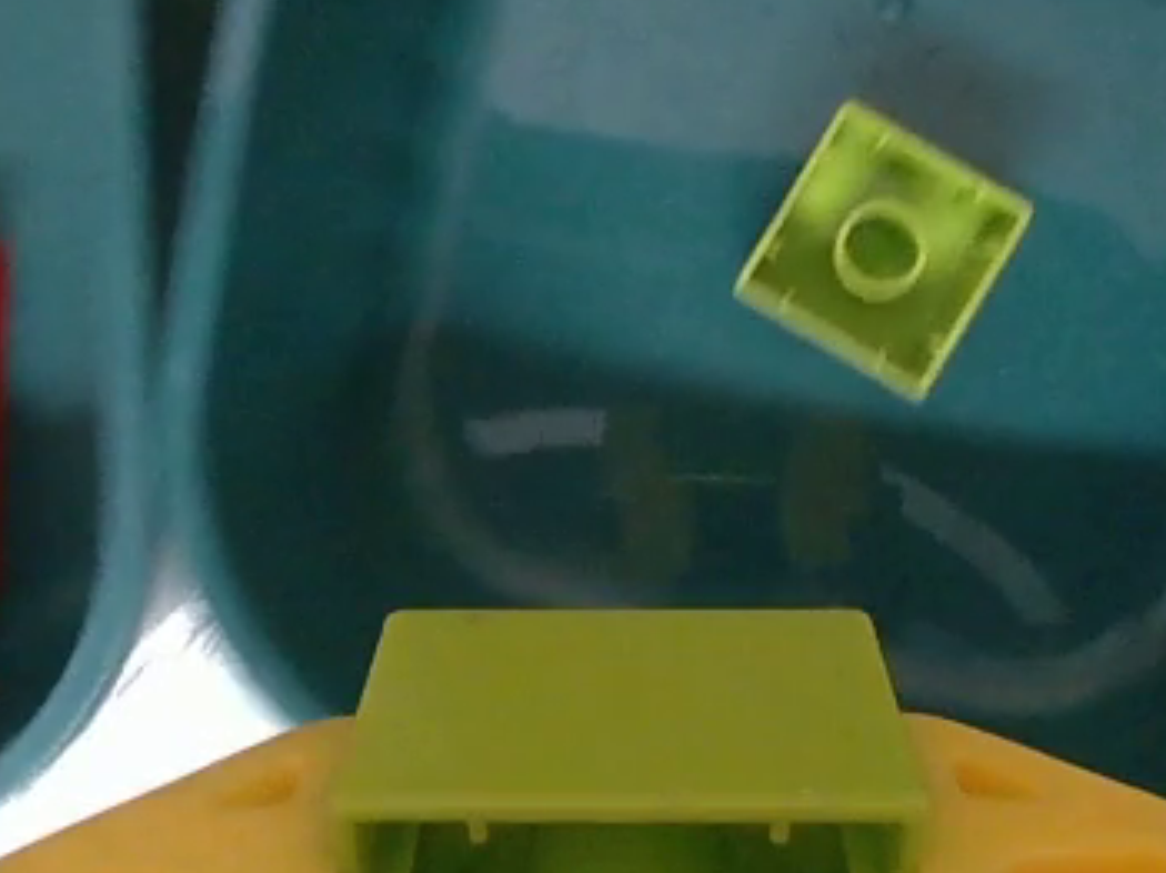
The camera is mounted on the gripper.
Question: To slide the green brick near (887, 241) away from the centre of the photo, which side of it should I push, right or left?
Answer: Left

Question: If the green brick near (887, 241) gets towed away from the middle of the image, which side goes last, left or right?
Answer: Left

